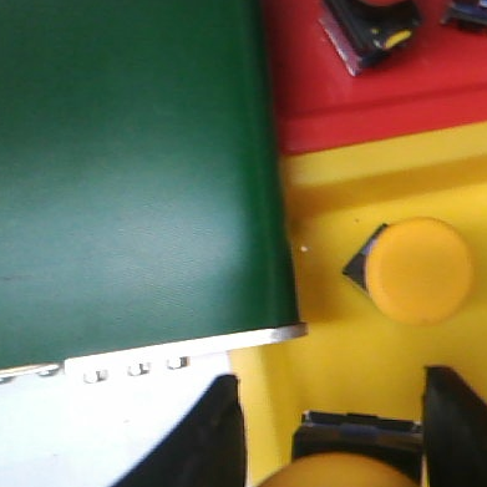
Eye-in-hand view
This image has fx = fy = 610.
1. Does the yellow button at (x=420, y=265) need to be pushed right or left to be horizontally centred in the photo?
Left.
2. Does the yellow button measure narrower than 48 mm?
Yes.
